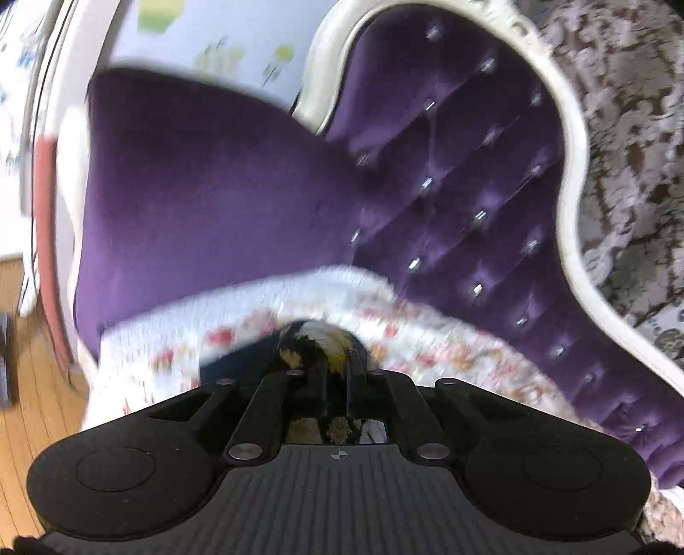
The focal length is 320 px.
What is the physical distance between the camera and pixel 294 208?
326 mm

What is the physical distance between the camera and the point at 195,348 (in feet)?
0.703

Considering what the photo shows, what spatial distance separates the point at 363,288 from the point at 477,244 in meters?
0.198

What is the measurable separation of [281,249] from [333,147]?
142mm

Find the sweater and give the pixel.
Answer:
(315, 341)

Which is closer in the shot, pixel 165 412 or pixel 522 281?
pixel 165 412

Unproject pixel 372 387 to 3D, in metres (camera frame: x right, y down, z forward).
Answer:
(0.011, 0.033, 0.100)

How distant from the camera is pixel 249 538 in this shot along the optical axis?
1.48 inches

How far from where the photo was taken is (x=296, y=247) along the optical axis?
34.5cm

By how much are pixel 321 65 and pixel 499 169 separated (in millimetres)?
286

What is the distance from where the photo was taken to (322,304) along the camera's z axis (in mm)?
323

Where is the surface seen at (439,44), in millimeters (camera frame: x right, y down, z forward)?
(140, -333, 330)

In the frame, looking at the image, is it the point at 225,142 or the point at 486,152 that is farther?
the point at 486,152

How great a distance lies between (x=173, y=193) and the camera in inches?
8.54

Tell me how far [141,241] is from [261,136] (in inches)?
5.82

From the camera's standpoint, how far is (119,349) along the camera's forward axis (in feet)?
0.625

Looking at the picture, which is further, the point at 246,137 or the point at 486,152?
the point at 486,152

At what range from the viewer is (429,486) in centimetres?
5.0
